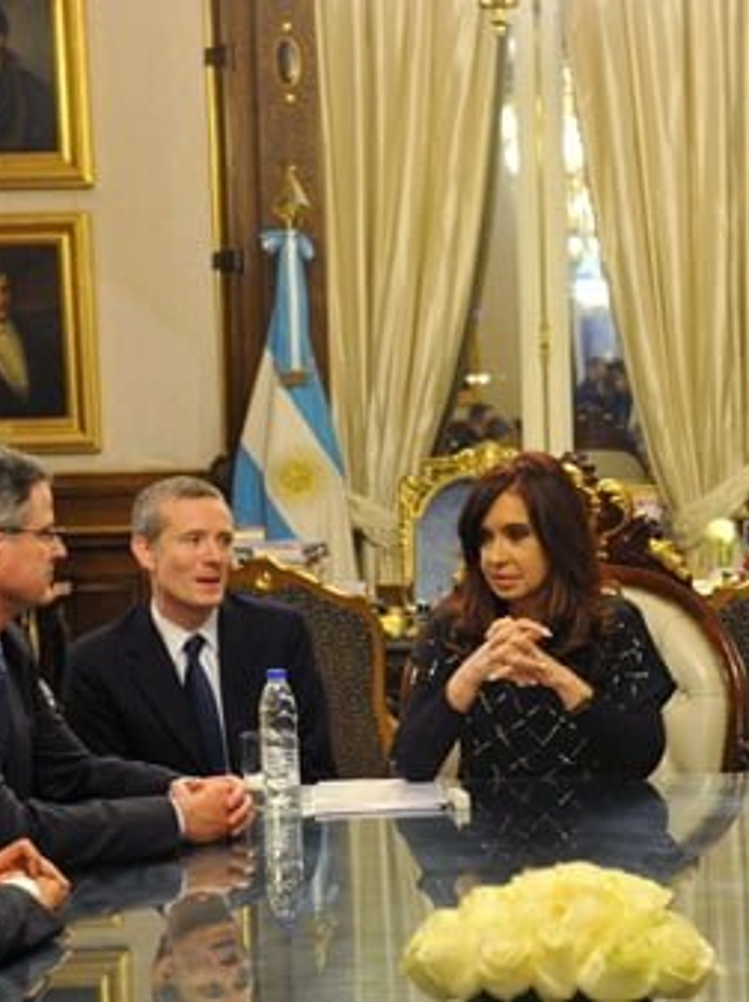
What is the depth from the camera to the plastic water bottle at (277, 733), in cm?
351.0
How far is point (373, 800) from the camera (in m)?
3.56
